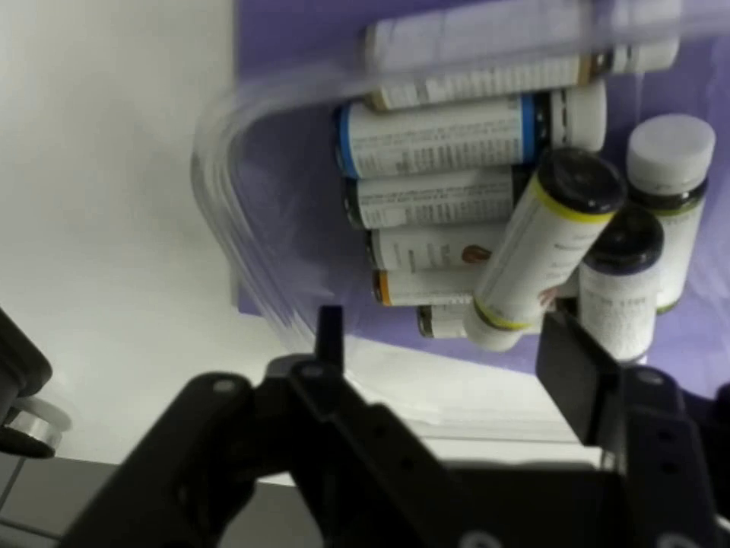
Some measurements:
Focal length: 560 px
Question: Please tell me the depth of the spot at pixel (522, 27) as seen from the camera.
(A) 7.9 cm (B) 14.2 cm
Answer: B

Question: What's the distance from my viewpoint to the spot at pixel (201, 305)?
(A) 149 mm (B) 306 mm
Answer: B

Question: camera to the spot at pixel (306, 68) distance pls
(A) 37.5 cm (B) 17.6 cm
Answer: B

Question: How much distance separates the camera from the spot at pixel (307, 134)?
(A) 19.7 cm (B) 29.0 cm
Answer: A

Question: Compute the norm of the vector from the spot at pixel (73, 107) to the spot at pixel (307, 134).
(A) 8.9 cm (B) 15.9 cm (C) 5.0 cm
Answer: A

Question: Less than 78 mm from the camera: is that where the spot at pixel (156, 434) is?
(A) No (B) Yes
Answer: A

